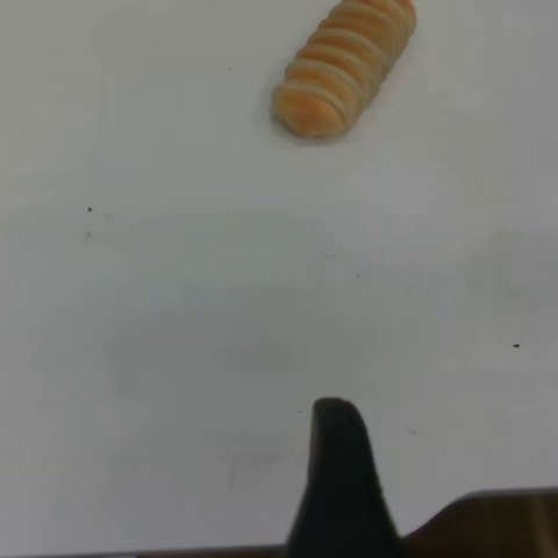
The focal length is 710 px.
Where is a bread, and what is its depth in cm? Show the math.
Position in the image: (344, 68)
Opposite edges: (311, 36), (379, 87)
Span in the image = √((379 − 311)² + (87 − 36)²) = 85 px
Physical span ≈ 6.3 cm
Distance from the camera = focal length × physical span / span in the image = 710 × 6.3 / 85 = 52.6 cm
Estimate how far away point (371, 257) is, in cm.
48.2
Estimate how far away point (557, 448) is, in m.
0.42
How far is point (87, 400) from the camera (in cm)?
43.9
